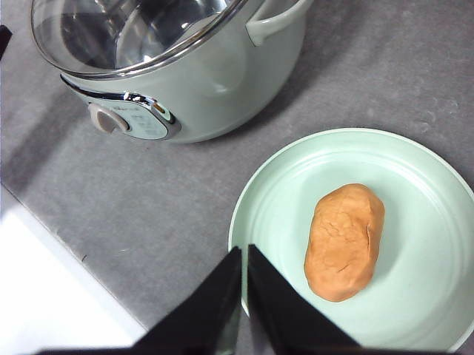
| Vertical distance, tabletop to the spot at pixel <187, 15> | 30 millimeters |
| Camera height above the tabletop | 308 millimeters |
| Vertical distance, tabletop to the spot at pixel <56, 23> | 124 millimeters |
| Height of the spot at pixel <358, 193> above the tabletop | 54 millimeters |
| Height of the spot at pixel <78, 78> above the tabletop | 130 millimeters |
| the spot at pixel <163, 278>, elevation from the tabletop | 0 millimeters |
